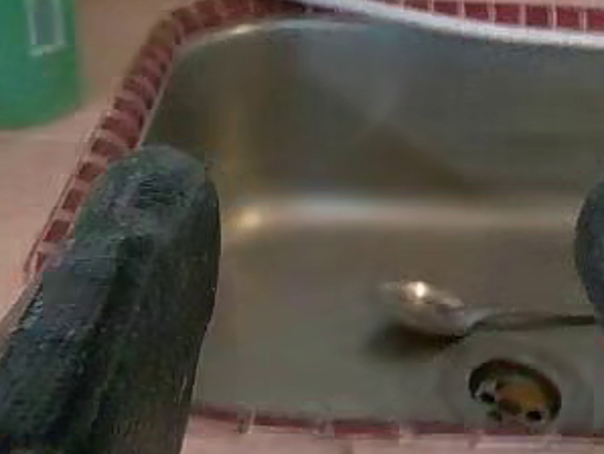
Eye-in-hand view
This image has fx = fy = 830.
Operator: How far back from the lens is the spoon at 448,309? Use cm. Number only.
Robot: 49.5
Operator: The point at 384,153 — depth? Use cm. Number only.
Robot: 53.2
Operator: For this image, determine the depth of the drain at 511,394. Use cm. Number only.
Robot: 46.7
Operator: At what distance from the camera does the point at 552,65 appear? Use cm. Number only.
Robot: 49.6
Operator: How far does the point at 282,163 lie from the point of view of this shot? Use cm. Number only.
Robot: 52.0
